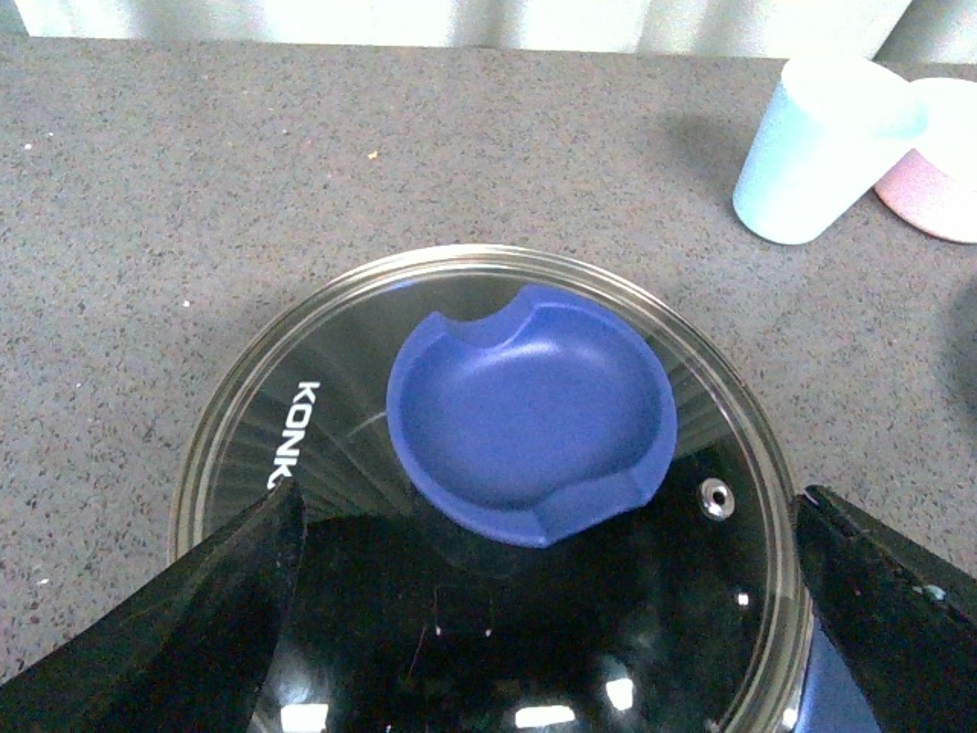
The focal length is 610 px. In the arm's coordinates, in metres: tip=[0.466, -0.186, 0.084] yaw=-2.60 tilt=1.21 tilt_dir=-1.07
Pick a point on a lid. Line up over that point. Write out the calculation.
Lid: at (663, 619)
Going straight down, the gripper lands at: (524, 536)
Error right in the picture ≈ 0.044 m
Error up in the picture ≈ 0.001 m
Picture right, in the arm's axes = (cos(yaw), sin(yaw)) = (cos(-2.60), sin(-2.60)) = (-0.857, -0.516)
Picture up, in the arm's axes = (-sin(yaw), cos(yaw)) = (0.516, -0.857)
Move = error right × picture right + error up × picture up = 0.044 × (-0.857, -0.516) + 0.001 × (0.516, -0.857) = (-0.037, -0.024) m
Goal = tip + move = (0.466, -0.186) + (-0.037, -0.024) = (0.429, -0.210) m
Distance to move = √((-0.037)² + (-0.024)²) = 0.044 m
Lined up before moving (within 0.02 m)? 0.044 ≥ 0.02, so no
